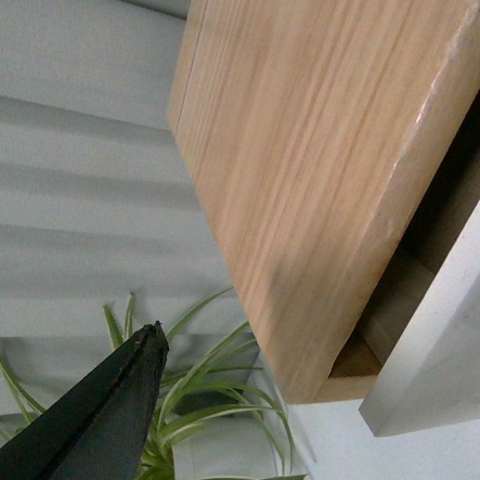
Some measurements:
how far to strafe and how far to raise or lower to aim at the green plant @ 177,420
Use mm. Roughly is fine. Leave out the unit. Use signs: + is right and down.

-127, 342

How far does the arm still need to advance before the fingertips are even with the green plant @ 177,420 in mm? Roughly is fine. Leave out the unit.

217

